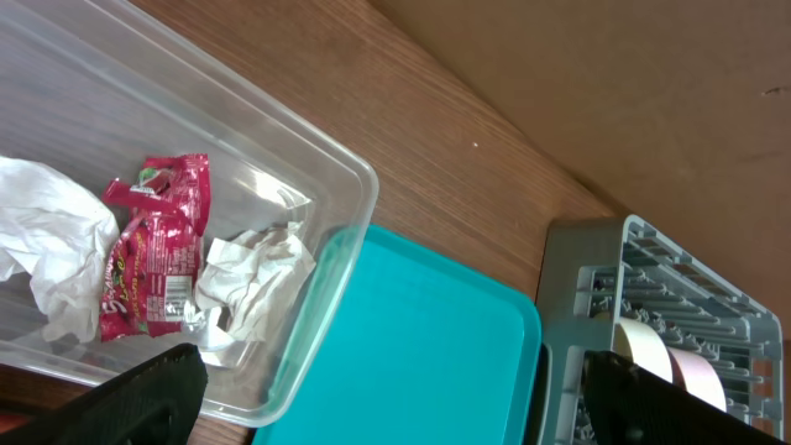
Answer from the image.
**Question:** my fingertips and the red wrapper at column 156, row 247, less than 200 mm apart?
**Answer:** Nope.

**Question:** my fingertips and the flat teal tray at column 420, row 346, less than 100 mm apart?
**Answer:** Nope.

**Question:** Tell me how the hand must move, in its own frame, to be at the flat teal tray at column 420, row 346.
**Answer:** Right by 25 mm; down by 226 mm; forward by 248 mm.

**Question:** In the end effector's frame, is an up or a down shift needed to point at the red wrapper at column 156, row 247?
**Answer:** Down.

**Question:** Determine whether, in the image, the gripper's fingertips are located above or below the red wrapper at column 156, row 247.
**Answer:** Below.

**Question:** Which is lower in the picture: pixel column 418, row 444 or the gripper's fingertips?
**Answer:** Pixel column 418, row 444.

